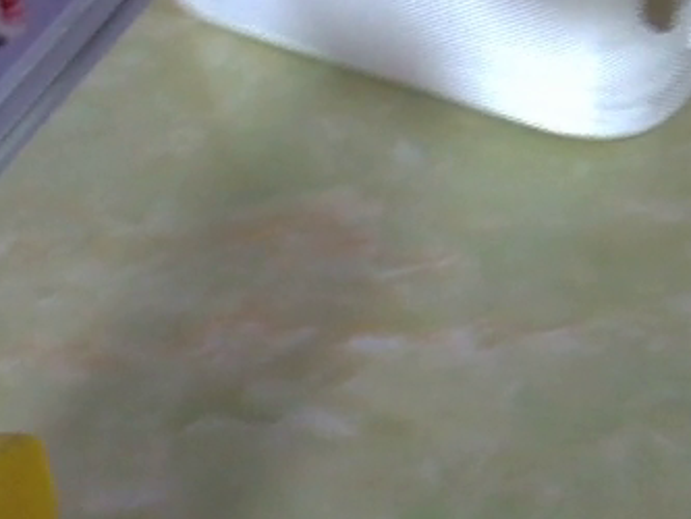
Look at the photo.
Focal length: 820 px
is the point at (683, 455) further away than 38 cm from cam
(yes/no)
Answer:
no
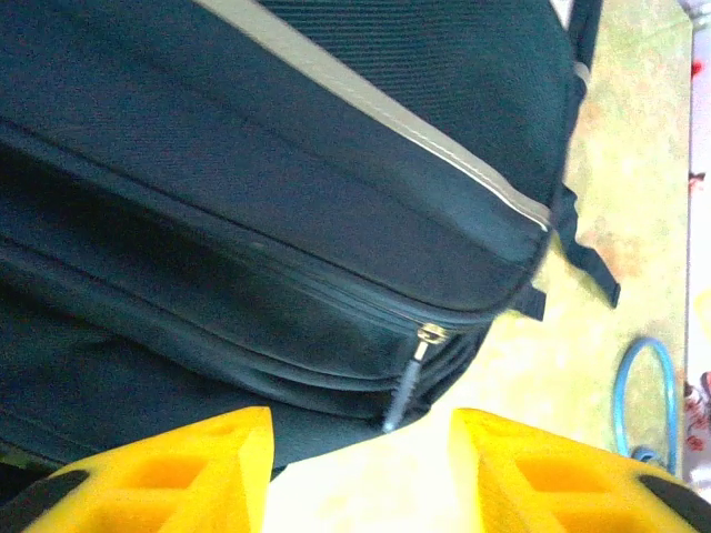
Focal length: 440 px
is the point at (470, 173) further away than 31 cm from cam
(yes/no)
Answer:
no
